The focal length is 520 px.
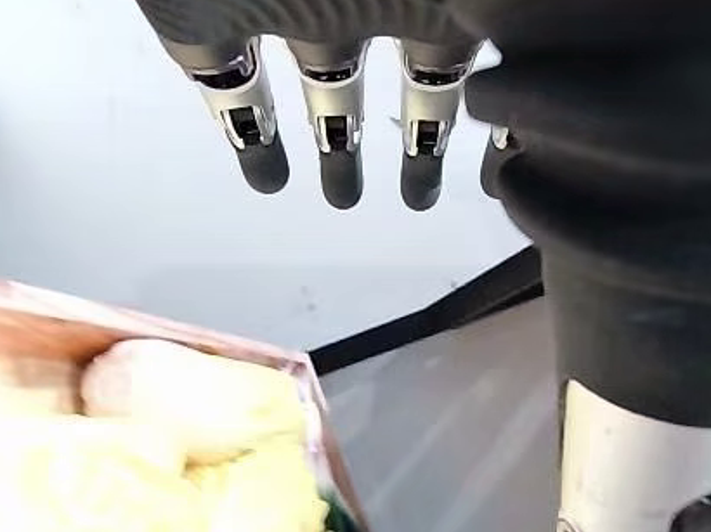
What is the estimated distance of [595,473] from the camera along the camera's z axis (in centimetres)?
7.8

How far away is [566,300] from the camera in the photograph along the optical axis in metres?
0.071

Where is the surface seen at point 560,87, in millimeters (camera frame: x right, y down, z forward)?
(22, -19, 58)

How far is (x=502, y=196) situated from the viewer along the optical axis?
74 mm

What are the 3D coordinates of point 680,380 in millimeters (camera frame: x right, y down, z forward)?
(43, 15, 64)

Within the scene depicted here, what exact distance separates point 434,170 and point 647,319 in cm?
13.5

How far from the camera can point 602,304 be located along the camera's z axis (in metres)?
0.066

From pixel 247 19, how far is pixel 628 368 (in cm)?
8.0

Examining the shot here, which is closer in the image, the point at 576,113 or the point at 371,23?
the point at 576,113

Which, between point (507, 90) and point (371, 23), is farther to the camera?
point (371, 23)

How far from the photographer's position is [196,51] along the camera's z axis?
0.355 ft

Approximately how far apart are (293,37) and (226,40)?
15mm

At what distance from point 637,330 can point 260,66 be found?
0.368 ft

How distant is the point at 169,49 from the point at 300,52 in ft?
0.121

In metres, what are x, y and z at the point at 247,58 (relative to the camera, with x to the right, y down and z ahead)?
(-0.024, -0.046, 0.126)

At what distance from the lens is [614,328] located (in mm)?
66

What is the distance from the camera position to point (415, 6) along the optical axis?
0.082m

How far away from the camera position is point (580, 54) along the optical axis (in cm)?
5.6

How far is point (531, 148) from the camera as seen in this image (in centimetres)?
6.6
